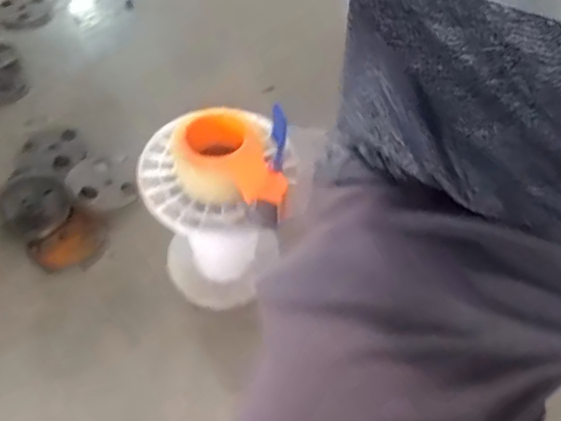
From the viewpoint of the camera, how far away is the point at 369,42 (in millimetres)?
356

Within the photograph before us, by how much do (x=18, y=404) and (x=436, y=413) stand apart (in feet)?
2.070

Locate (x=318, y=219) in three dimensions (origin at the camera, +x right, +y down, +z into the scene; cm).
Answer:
(2.7, 0.7, 38.1)

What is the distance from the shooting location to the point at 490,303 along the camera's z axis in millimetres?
312

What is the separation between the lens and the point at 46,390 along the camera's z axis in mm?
715

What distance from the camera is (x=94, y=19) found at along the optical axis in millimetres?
1161

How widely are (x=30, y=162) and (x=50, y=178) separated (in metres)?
0.056

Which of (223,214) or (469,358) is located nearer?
(469,358)

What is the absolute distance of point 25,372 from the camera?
72.4 cm

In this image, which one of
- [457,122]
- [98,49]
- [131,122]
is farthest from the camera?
[98,49]

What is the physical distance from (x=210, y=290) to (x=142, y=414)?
194 mm

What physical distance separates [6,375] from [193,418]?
0.260 metres

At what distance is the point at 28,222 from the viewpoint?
82.7 cm

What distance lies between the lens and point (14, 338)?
74.4 centimetres

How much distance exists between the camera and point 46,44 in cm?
109.0

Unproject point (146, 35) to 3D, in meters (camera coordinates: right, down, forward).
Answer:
(-0.292, -0.382, 1.171)

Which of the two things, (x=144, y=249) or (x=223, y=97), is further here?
(x=223, y=97)

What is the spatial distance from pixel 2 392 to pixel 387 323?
623mm

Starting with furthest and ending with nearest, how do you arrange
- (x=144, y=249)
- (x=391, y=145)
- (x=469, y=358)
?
(x=144, y=249) > (x=391, y=145) > (x=469, y=358)

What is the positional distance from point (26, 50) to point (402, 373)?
105.1 centimetres

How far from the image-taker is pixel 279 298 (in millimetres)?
326

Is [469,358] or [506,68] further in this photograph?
[469,358]

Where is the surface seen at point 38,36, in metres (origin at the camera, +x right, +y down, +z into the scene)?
(-0.494, -0.355, 1.091)
